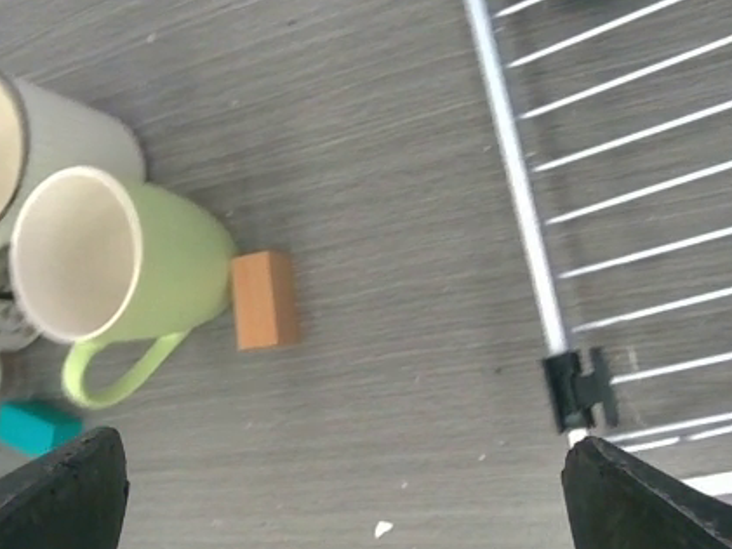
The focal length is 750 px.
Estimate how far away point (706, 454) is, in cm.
33.3
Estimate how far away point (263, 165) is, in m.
0.423
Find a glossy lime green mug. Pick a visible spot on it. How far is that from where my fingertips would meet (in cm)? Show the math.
Where the fingertips would meet: at (342, 453), depth: about 14.9 cm
Glossy lime green mug: at (82, 221), depth: about 38.4 cm
Forward = object depth - fingertip depth = 38.4 - 14.9 = 23.5 cm
Right of the fingertips: about -13.8 cm
Down from the fingertips: about -9.0 cm
Straight-line distance = sqrt(forward^2 + right^2 + down^2) = sqrt(23.5^2 + (-13.8)^2 + (-9.0)^2) = 28.7 cm
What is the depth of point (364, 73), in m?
0.395
